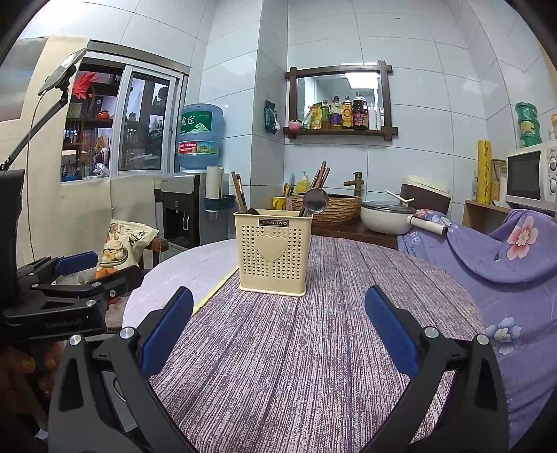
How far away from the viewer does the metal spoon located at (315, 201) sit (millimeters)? 380 mm
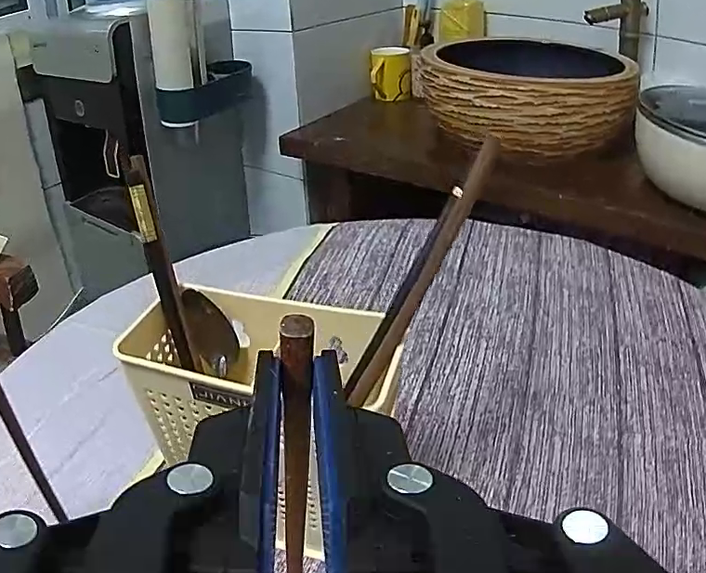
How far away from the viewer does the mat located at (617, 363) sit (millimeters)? 475 mm
